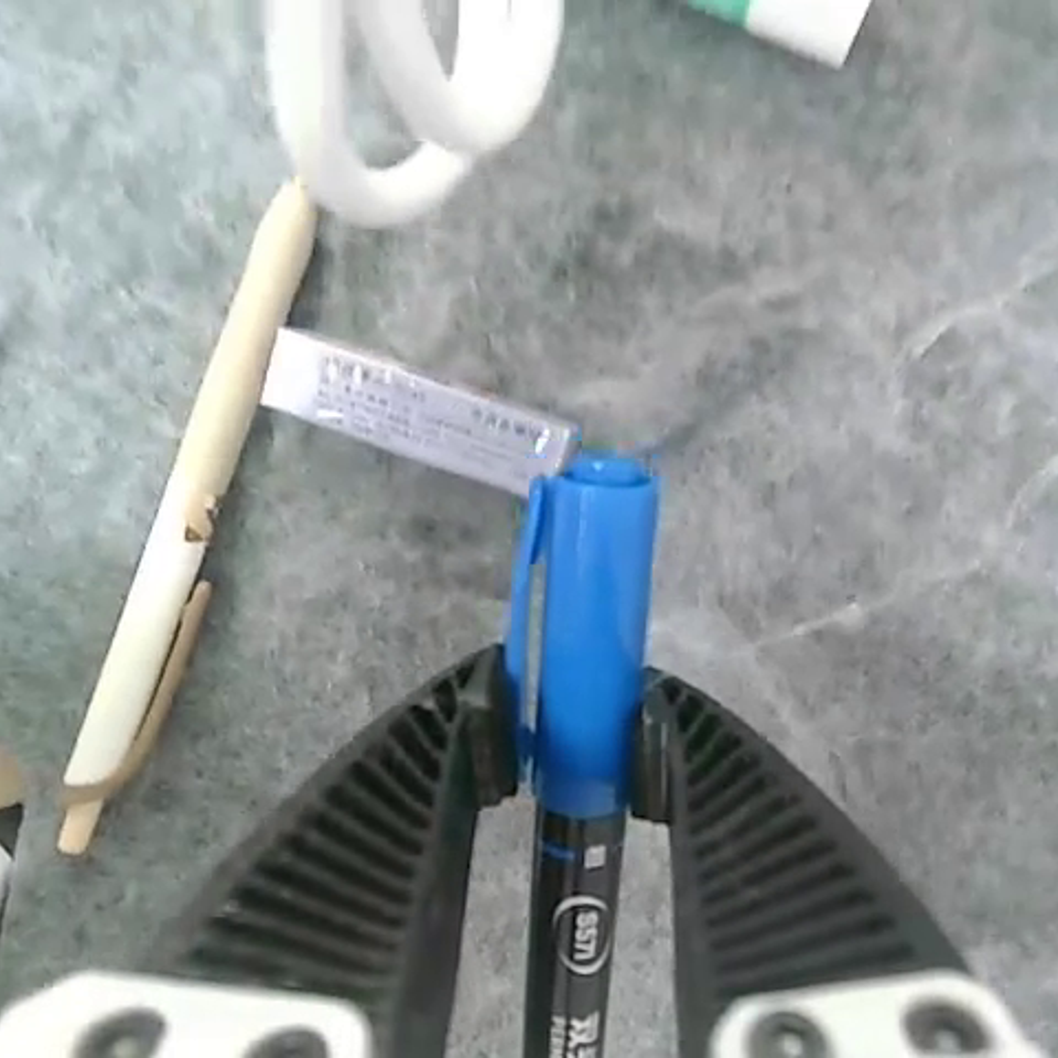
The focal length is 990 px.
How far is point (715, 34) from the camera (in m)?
0.22
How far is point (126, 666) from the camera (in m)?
0.20
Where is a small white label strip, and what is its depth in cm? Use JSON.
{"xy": [415, 411], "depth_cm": 20.0}
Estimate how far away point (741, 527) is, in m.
0.21
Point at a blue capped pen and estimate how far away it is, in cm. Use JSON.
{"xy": [585, 620], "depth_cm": 11.8}
